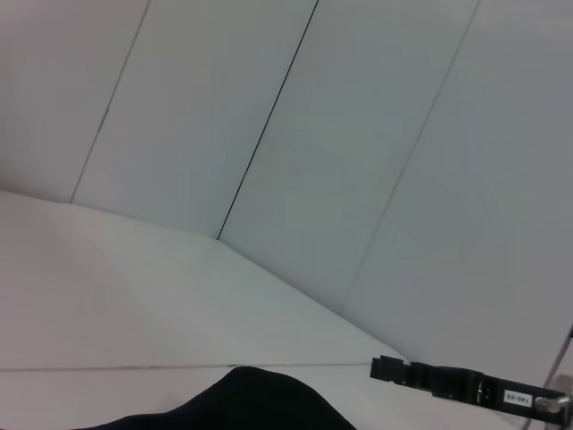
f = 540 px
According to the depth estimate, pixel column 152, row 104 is 41.7 inches from the camera.
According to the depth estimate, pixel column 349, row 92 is 45.3 inches from the camera.
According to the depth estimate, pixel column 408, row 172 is 40.9 inches from the camera.
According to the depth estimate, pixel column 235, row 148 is 48.6 inches from the camera.
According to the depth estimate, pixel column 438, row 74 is 41.0 inches from the camera.
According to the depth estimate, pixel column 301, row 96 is 48.4 inches from the camera.
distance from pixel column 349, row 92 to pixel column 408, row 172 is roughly 9.2 inches
